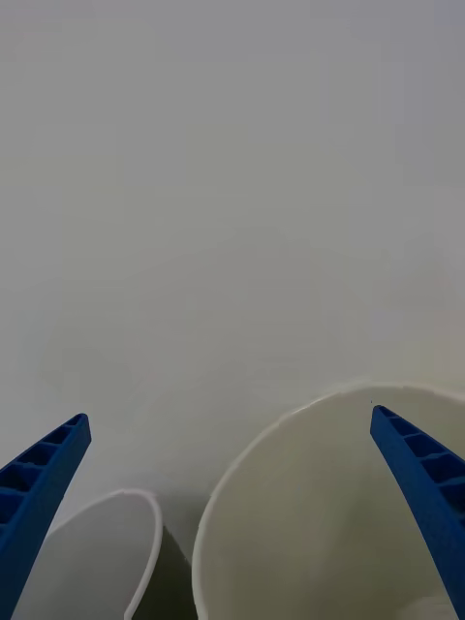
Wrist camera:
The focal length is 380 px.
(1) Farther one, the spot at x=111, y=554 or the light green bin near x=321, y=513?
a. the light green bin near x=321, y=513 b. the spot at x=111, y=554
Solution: b
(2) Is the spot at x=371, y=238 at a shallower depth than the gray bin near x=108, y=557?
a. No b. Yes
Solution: b
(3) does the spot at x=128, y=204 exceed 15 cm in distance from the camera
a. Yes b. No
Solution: a
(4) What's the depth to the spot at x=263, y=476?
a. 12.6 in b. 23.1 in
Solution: a
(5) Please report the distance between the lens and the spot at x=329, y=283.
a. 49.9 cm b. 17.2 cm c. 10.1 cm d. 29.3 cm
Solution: d
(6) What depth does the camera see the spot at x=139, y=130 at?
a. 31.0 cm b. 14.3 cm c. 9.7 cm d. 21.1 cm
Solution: a
